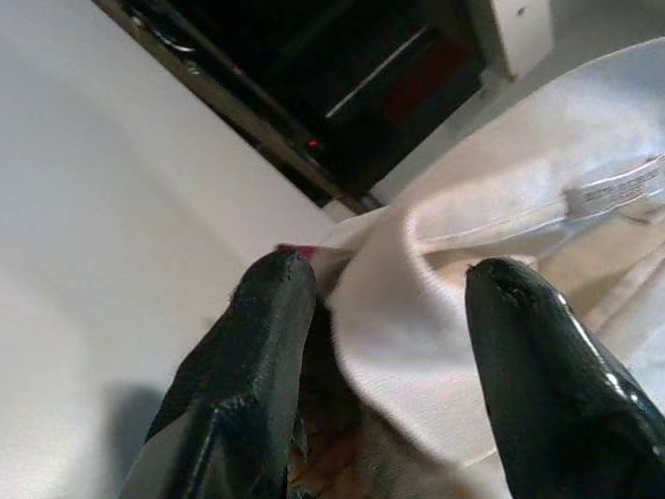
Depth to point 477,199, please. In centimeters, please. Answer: 12.6 cm
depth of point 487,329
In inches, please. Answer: 3.4 in
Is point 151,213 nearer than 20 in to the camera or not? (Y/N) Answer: Y
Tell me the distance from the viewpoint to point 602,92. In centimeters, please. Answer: 13.4 cm
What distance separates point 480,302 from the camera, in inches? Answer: 3.6 in
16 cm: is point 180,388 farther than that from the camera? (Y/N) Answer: N
